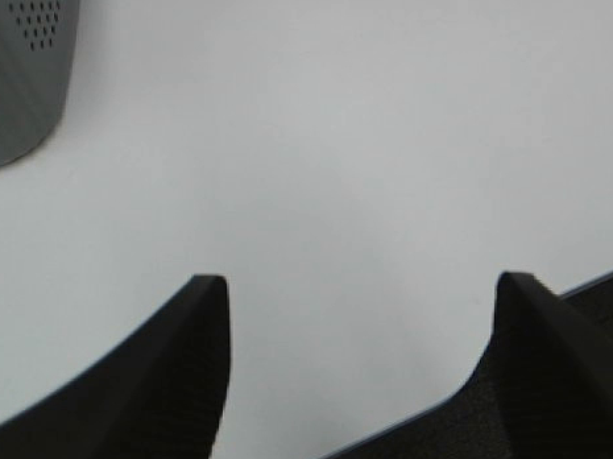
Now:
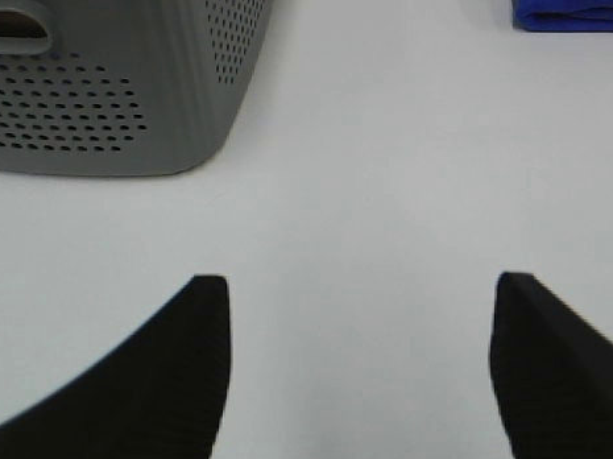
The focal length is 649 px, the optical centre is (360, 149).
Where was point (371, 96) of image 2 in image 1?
[216, 28]
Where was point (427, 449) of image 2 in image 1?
[344, 377]
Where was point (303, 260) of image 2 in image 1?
[180, 222]
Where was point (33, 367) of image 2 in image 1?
out of view
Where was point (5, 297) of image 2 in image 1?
out of view
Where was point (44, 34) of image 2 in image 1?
out of view
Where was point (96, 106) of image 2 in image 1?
out of view
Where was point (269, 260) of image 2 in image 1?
[143, 231]
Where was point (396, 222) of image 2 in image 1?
[270, 158]
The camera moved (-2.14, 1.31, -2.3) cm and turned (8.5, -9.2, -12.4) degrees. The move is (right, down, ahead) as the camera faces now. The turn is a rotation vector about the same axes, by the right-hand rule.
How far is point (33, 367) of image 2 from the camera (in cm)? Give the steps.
Same point in image 1: out of view, so can't triangulate
Estimated depth: about 36.5 cm
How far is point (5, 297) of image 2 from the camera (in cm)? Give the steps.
Same point in image 1: out of view, so can't triangulate
Estimated depth: about 39.3 cm
